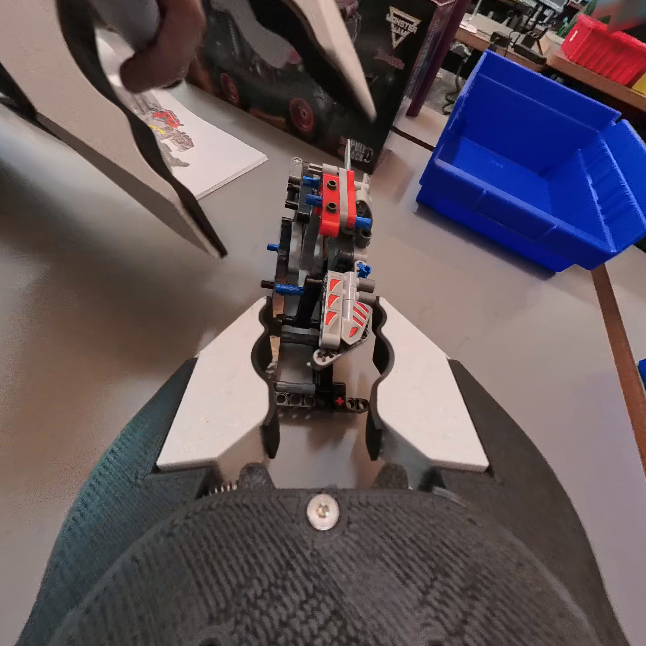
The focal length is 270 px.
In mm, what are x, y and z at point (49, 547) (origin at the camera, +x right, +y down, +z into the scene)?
(-112, 92, 111)

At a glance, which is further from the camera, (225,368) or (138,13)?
(138,13)

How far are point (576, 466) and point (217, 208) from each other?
34.0cm

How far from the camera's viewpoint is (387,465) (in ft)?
0.199

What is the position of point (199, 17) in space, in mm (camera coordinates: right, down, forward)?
(-55, -137, 121)

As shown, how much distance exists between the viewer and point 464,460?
62 millimetres

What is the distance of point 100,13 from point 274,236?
0.144 metres

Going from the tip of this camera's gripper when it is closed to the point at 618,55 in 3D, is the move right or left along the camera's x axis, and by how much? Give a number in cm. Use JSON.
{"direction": "right", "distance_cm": 112.6}

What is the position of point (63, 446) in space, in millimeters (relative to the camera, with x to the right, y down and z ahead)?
(-123, 59, 128)

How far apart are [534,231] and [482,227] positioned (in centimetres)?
4.8

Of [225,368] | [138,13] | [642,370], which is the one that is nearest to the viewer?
[225,368]

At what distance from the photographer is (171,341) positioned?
0.549ft

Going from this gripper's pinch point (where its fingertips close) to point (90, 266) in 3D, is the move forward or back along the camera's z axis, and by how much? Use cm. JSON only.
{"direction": "forward", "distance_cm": 2.7}

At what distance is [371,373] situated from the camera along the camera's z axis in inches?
7.47

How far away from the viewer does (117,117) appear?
3.34 inches

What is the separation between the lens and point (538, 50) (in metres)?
1.171

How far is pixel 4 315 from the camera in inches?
5.97

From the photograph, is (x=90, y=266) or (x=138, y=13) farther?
(x=90, y=266)

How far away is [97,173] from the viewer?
224 millimetres

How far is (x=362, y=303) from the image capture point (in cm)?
12.6

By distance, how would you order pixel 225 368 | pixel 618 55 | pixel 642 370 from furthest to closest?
pixel 618 55
pixel 642 370
pixel 225 368

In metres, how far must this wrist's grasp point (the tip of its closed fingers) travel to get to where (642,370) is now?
0.327

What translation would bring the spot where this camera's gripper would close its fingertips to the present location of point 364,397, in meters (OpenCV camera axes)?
(0.028, 0.064, 0.026)

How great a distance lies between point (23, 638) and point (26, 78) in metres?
0.131

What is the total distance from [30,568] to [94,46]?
0.637 feet

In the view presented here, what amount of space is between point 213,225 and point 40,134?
0.169m
